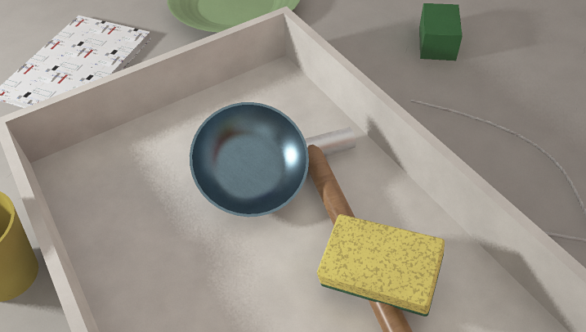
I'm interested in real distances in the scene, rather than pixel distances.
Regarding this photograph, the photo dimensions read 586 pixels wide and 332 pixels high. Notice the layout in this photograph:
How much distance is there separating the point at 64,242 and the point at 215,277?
17.7 cm

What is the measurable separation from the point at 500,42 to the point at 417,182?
0.312 m

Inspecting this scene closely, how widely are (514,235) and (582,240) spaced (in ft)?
0.362

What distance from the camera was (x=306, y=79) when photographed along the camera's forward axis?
0.755m

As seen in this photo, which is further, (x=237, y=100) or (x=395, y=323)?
(x=237, y=100)

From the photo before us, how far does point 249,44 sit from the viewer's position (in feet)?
2.429

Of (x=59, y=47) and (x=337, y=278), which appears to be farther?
(x=59, y=47)

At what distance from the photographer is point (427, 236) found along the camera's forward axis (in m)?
0.508

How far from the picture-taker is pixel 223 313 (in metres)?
0.530

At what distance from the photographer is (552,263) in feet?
1.598

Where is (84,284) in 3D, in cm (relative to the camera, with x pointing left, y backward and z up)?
(21.6, -55.5, -12.3)

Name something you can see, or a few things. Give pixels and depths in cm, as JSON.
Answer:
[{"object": "bowl", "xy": [248, 159], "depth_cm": 62.2}, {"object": "block", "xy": [440, 32], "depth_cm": 74.9}]

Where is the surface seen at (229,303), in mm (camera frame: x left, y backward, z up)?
(64, -537, -138)

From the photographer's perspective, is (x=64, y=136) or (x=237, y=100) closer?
(x=64, y=136)

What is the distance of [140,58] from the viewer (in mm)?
803

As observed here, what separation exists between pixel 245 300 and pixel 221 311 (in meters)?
0.026

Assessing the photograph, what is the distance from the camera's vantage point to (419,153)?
1.957ft

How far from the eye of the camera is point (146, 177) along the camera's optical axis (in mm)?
648
